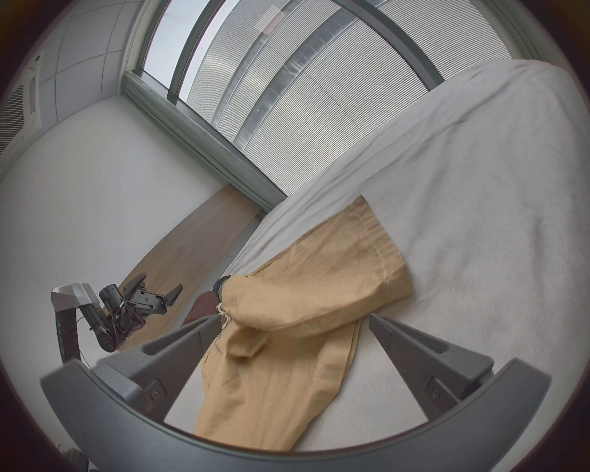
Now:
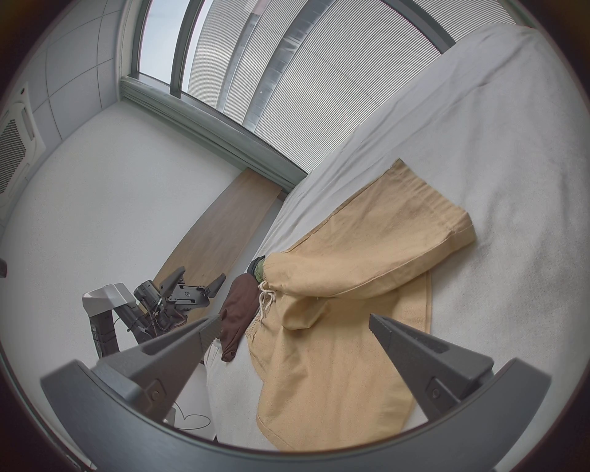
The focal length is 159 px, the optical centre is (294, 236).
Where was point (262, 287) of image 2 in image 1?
[219, 308]
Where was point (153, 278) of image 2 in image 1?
[119, 283]
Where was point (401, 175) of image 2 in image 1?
[360, 212]
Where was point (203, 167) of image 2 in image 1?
[186, 177]
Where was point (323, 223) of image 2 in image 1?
[286, 251]
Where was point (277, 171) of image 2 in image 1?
[258, 191]
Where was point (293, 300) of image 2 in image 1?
[237, 327]
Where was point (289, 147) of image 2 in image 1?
[273, 169]
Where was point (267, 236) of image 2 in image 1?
[239, 255]
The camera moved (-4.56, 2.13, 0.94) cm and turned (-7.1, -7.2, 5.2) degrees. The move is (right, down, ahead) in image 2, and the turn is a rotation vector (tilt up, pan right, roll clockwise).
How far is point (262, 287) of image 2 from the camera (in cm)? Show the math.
In image 1: (219, 308)
Lens distortion: too large to triangulate
Depth: about 42.9 cm
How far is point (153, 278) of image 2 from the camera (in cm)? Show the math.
In image 1: (119, 283)
Lens distortion: too large to triangulate
Depth: about 77.3 cm
